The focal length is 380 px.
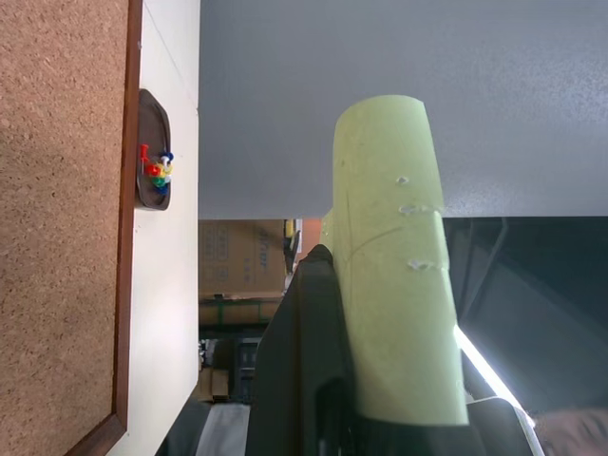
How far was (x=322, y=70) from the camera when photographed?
66.1 cm

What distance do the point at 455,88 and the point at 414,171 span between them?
73.3cm

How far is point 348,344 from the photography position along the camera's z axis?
0.063 meters

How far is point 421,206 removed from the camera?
6.6 cm

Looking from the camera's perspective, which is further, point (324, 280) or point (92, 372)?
point (92, 372)

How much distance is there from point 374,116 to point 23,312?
0.141 meters

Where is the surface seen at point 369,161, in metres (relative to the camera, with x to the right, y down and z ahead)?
(0.013, -0.014, 0.073)

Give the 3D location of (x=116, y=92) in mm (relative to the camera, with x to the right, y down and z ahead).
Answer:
(-110, -82, 216)

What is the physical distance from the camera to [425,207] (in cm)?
6.6

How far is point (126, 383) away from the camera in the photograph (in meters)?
0.224

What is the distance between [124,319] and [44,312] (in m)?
0.079

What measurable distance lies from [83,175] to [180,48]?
1.067ft

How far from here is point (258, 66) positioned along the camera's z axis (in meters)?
0.647

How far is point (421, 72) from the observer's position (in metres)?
0.684

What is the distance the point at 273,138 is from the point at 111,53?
0.484 meters

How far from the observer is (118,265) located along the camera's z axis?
217 mm

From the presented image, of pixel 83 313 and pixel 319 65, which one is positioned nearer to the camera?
pixel 83 313

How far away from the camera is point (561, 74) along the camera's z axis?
0.718 m

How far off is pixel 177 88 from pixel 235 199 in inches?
12.01

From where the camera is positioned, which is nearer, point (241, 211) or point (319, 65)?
point (319, 65)

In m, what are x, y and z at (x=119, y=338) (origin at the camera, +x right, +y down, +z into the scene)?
(-0.107, 0.062, 0.216)

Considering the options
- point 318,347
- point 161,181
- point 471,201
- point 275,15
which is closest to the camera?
point 318,347

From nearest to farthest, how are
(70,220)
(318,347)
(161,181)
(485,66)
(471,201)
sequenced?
(318,347) → (70,220) → (161,181) → (485,66) → (471,201)
